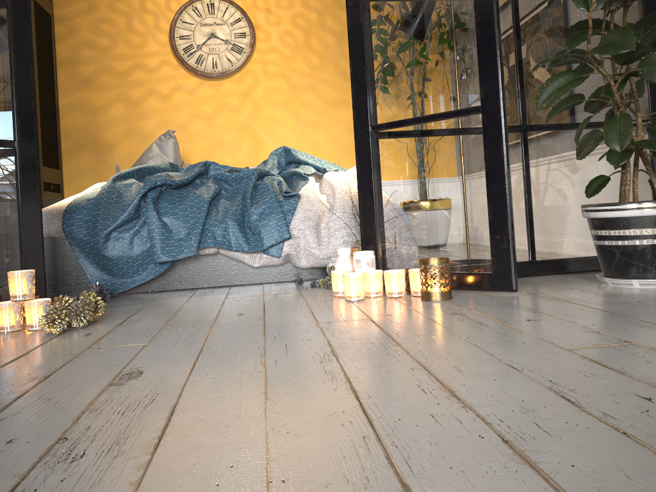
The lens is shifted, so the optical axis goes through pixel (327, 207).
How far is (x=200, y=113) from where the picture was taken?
16.1ft

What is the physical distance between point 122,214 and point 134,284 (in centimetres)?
33

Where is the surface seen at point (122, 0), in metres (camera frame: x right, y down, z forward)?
(-1.76, -1.77, 4.85)

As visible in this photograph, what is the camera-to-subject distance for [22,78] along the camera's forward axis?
217 centimetres

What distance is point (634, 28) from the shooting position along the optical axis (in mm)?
2171

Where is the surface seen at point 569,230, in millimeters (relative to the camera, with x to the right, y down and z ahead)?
(1045, 100, 2455)

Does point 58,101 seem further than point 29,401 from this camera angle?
Yes

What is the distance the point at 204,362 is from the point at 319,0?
4.37 meters

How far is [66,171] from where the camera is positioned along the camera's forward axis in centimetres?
476

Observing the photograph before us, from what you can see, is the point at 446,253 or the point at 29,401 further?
the point at 446,253

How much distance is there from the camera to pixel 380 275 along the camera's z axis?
2091mm

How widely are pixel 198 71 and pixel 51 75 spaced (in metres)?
1.18

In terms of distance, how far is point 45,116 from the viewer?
4441 millimetres

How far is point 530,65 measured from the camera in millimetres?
2454

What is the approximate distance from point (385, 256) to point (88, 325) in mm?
1127

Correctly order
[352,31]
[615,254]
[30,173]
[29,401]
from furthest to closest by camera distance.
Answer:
[352,31] > [30,173] > [615,254] > [29,401]

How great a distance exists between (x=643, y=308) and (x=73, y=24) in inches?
188

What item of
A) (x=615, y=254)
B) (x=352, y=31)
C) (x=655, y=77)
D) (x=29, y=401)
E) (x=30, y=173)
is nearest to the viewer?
(x=29, y=401)

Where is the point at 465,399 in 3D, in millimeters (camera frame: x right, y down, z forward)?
(223, 312, 921)

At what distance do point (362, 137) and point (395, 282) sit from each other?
0.64 m

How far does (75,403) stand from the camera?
104 centimetres

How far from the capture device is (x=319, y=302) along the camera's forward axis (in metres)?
2.06

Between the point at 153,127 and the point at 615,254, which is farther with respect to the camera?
the point at 153,127
